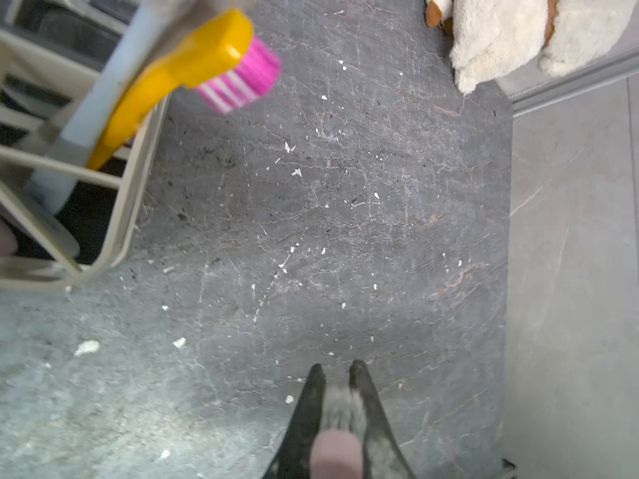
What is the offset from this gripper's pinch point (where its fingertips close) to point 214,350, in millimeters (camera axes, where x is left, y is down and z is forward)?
(91, 36, 130)

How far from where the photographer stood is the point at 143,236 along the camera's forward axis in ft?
0.668

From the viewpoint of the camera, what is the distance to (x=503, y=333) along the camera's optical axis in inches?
19.84

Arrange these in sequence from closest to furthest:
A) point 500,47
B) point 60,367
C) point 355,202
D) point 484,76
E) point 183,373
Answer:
1. point 60,367
2. point 183,373
3. point 355,202
4. point 500,47
5. point 484,76

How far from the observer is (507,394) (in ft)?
1.739

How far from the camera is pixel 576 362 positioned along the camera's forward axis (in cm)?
45.5

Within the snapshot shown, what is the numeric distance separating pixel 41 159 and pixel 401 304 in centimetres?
33.9

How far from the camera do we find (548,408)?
0.476 meters

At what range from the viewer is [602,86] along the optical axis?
48.1 centimetres

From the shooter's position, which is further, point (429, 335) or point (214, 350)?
point (429, 335)

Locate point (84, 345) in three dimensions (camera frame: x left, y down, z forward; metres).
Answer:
(0.149, 0.063, 0.186)

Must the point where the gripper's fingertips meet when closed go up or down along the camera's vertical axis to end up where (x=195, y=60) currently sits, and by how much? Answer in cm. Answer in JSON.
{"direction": "up", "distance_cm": 8.6}

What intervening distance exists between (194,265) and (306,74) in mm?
209

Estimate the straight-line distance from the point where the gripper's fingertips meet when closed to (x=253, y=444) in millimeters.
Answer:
196

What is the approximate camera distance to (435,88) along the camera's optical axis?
407 mm

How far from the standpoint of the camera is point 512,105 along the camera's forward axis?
57.1cm

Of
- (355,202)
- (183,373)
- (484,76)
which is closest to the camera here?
(183,373)

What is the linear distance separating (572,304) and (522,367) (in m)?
0.150

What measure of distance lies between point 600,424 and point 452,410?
0.871 ft

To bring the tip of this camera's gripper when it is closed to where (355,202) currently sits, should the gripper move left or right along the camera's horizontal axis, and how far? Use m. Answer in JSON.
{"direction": "right", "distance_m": 0.035}

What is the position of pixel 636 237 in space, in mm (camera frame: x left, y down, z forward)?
(-541, -3, 417)

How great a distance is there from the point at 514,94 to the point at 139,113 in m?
0.743

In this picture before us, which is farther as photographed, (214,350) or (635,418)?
(635,418)

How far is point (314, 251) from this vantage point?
0.279 m

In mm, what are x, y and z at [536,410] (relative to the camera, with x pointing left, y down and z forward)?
(-413, 303, 490)

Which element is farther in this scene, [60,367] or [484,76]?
[484,76]

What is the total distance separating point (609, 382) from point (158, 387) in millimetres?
644
